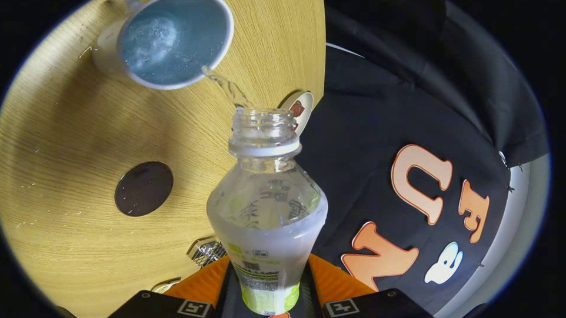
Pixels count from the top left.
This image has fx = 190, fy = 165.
### What is the depth value of the black booth wall at 389,131? Use a full sentence.
The black booth wall at 389,131 has a depth from the camera of 0.668 metres.

### In this image, is the spot at 259,157 over 0.04 metres away from the camera? True or false?
True

### So how far away from us is the dark round coaster at 143,188 in this picture? Use a full sentence.
The dark round coaster at 143,188 lies at roughly 0.222 metres from the camera.

### How far does the black booth wall at 389,131 sit from the dark round coaster at 143,188? Use a full sentence.
The 3D distance between the dark round coaster at 143,188 and the black booth wall at 389,131 comes to 0.778 metres.

### Distance, the spot at 331,308 to the spot at 334,236? Use a full sentence.
Between the spot at 331,308 and the spot at 334,236, the distance is 0.540 metres.

### Estimate the distance from the camera to the spot at 288,124. Use a full sentence.
The depth of the spot at 288,124 is 0.081 metres.

